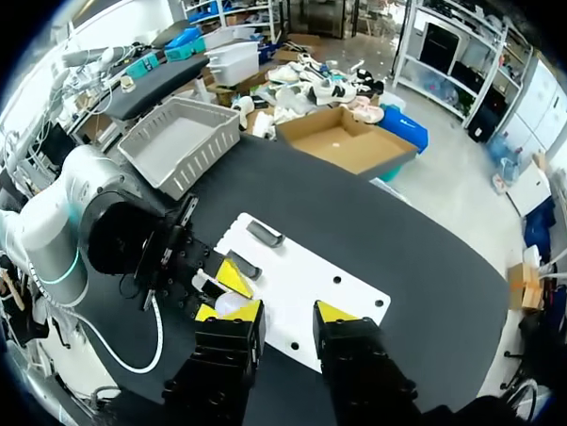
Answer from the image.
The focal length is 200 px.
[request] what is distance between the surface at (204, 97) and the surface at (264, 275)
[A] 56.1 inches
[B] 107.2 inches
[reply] [A] 56.1 inches
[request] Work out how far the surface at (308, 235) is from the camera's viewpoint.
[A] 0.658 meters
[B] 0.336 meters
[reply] [B] 0.336 meters
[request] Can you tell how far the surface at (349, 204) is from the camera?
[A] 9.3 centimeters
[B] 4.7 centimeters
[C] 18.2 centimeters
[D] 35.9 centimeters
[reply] [D] 35.9 centimeters
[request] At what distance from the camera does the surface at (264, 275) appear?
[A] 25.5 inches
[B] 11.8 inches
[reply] [B] 11.8 inches
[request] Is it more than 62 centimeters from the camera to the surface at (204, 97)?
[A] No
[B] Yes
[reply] [B] Yes
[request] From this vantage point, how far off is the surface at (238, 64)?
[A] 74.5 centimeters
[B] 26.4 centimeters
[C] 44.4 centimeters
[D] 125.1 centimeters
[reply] [D] 125.1 centimeters
